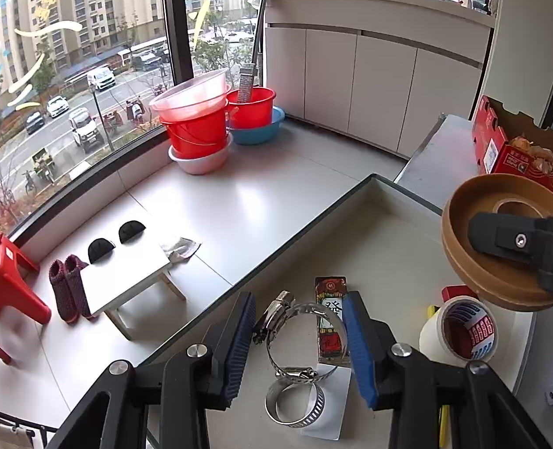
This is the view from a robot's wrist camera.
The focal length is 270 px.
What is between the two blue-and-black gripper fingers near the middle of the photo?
A shiny metal ring-shaped clamp is between the fingers.
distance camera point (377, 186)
25.9 cm
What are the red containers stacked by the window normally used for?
Carrying water or other things
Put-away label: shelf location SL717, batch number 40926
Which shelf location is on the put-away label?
SL717
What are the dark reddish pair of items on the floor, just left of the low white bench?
Slippers
